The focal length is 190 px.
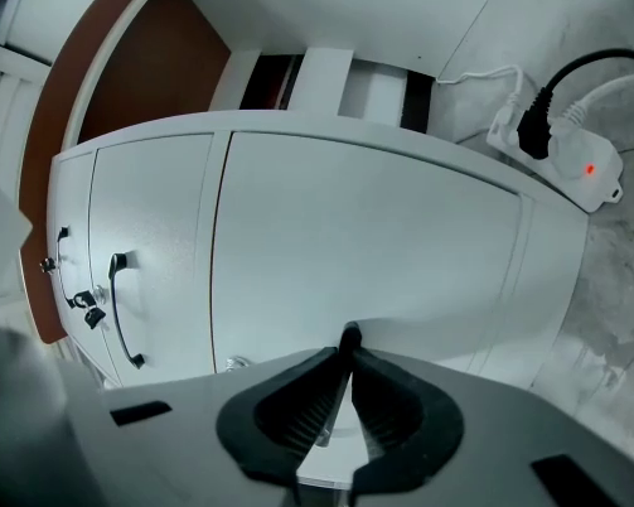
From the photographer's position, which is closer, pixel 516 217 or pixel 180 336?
pixel 516 217

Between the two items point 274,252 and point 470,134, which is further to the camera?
point 470,134

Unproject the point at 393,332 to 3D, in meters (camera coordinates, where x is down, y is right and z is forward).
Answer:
(0.044, 0.042, 0.096)

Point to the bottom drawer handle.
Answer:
[351,334]

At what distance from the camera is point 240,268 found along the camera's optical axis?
106mm

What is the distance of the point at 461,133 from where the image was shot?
0.294 metres

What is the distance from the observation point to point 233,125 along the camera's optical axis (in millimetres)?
95

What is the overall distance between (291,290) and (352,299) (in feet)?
0.107

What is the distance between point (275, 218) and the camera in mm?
98

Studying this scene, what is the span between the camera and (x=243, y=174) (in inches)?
3.86

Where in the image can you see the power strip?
[562,150]

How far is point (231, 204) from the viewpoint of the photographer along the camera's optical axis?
10.2cm

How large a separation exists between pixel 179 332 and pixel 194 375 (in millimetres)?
40

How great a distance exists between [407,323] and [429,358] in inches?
1.29

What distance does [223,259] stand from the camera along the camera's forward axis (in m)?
0.107

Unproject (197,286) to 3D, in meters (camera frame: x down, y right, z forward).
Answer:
(0.021, -0.077, 0.114)

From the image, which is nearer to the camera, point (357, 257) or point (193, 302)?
point (357, 257)

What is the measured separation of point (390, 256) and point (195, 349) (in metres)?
0.149

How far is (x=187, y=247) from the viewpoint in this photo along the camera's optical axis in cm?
11.1
